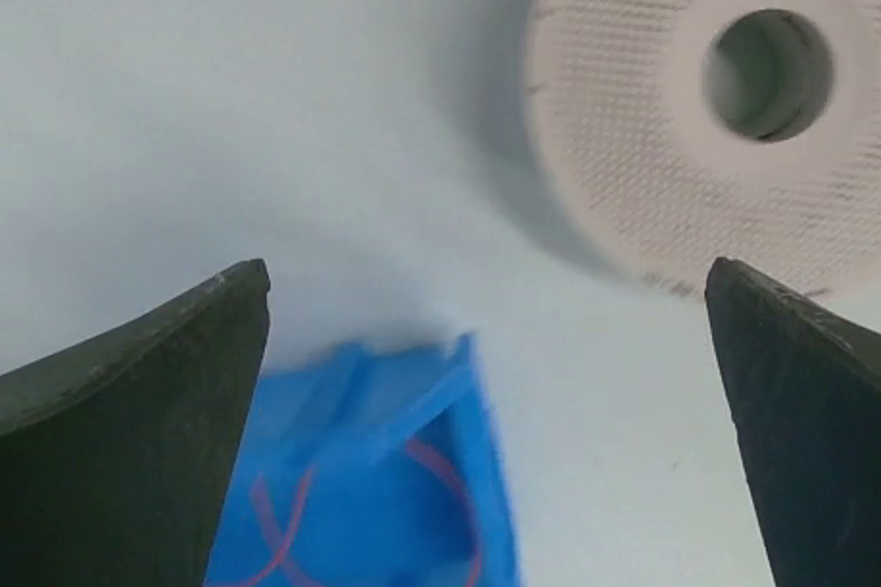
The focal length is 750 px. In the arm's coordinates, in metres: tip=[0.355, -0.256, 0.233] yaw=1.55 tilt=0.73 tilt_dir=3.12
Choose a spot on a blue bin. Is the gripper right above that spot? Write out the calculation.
Blue bin: at (365, 515)
Where the gripper would land: (490, 151)
Gap right in the image ~ -0.070 m
Gap up in the image ~ -0.198 m
Image right, in the arm's axes = (cos(yaw), sin(yaw)) = (cos(1.55), sin(1.55)) = (0.021, 1.000)
Image up, in the arm's axes = (-sin(yaw), cos(yaw)) = (-1.000, 0.021)
Move = gap right * image right + gap up * image up = -0.070 * (0.021, 1.000) + (-0.198) * (-1.000, 0.021) = (0.197, -0.074) m
New position = tip + move = (0.355, -0.256) + (0.197, -0.074) = (0.552, -0.330) m
Distance to move = sqrt(0.197**2 + (-0.074)**2) = 0.210 m
Lined up (within 0.02 m)? 0.210 >= 0.02, so no
